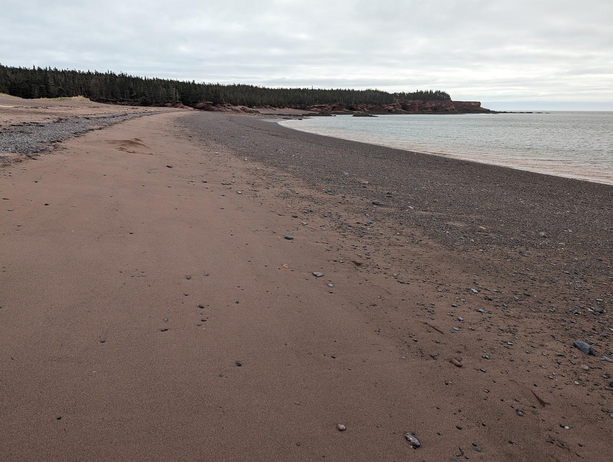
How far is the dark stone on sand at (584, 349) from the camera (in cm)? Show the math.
Edges: (574, 341), (595, 354)
True size ≈ 23.7 cm
Apparent size = √((595 − 574)² + (354 − 341)²) = 25 px
Focal length ≈ 360 px
Distance = focal length × true size ÷ apparent size = 360 × 23.7 ÷ 25 = 341.3 cm
